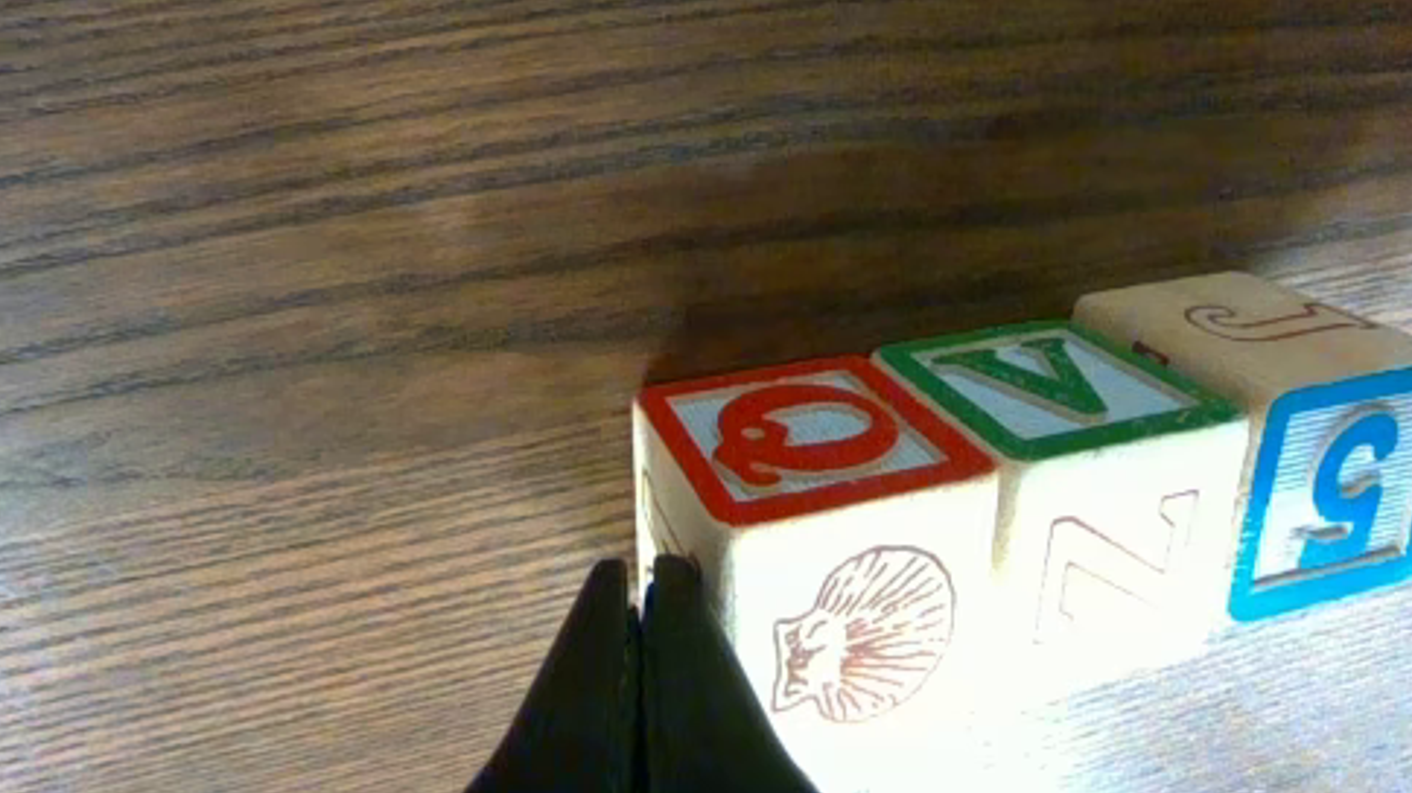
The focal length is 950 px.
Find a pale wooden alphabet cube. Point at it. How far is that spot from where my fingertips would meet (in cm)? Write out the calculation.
Where the fingertips would meet: pixel (639, 608), depth ~ 9.5 cm
Pale wooden alphabet cube: pixel (1352, 389), depth ~ 10.3 cm
Ahead = object depth - fingertip depth = 10.3 - 9.5 = 0.8 cm
Right of the fingertips ~ 7.8 cm
Down from the fingertips ~ -2.1 cm
Total distance = sqrt(ahead**2 + right**2 + down**2) = sqrt(0.8**2 + 7.8**2 + (-2.1)**2) = 8.1 cm
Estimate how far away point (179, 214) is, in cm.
9.3
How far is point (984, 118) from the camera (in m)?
0.113
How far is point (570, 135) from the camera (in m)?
0.101
